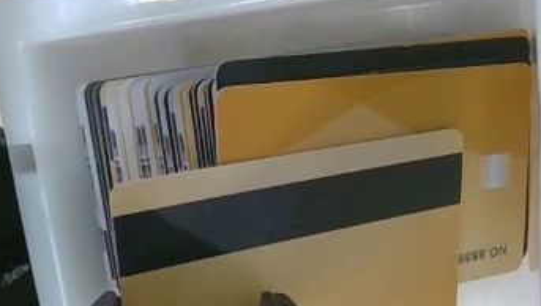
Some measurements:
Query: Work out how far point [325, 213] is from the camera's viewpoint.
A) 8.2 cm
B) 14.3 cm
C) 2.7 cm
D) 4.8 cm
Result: B
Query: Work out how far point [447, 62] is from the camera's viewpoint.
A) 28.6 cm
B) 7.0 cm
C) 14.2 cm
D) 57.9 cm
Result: C
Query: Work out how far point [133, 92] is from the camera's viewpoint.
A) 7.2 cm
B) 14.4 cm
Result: B
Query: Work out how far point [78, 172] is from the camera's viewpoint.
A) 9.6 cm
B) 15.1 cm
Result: B
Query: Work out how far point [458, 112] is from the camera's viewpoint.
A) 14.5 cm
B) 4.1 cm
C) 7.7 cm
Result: A
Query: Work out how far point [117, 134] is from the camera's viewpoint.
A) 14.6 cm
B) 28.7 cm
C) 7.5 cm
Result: A
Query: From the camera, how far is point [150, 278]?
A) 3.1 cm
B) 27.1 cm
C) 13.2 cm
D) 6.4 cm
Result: C
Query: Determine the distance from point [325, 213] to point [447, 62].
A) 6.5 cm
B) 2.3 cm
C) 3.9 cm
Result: C
